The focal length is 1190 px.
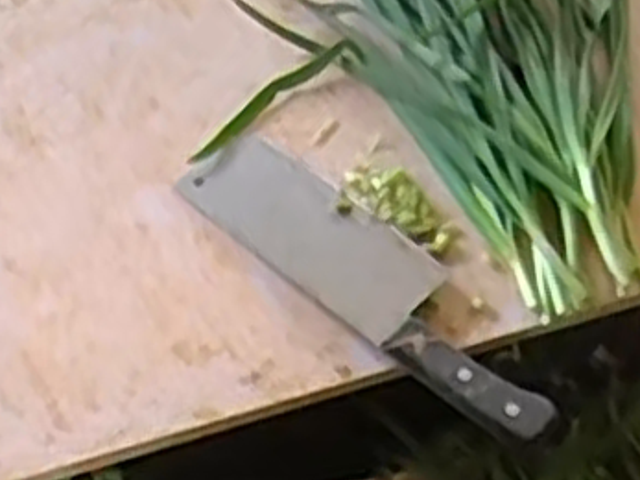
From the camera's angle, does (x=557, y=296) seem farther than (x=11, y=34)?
No

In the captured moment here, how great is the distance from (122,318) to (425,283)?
0.173m

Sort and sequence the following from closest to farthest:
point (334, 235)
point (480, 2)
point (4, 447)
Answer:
point (4, 447) < point (334, 235) < point (480, 2)

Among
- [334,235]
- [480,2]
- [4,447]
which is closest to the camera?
[4,447]

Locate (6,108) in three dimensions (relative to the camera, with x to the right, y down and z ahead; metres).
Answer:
(-0.207, -0.087, 0.789)

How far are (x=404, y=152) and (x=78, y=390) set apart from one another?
0.832 feet

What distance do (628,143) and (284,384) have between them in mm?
284

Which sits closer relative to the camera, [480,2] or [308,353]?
[308,353]

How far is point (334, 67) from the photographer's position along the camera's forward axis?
0.809m

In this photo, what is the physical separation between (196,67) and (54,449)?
0.952 feet

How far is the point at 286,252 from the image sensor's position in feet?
2.331

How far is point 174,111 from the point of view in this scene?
0.786 metres

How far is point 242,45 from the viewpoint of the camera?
2.698 ft

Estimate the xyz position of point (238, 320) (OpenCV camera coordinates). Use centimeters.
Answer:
(-4.6, 4.5, 68.3)

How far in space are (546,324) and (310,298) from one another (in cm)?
13.6

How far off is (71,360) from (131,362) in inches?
1.30

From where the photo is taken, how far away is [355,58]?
2.647ft

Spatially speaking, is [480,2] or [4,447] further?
[480,2]

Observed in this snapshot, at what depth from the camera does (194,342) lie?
67.7cm

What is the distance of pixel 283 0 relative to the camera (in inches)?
33.62

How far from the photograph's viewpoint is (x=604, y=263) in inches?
26.79

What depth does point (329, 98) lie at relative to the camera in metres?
0.798

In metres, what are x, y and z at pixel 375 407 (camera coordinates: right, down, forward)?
(0.032, 0.096, 0.695)
